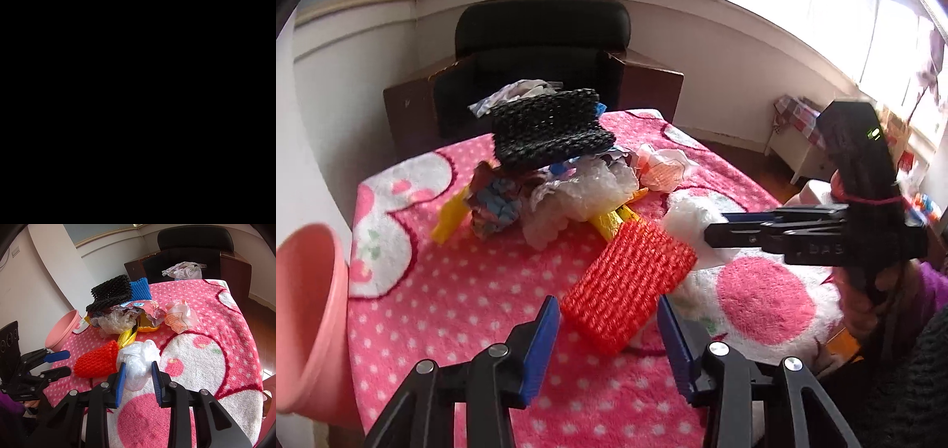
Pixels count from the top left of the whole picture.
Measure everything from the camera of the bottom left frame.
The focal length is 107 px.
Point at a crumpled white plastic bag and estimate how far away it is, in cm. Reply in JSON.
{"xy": [138, 360], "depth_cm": 11.6}
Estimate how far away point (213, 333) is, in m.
0.15
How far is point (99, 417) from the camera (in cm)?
4.7
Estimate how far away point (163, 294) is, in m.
0.28
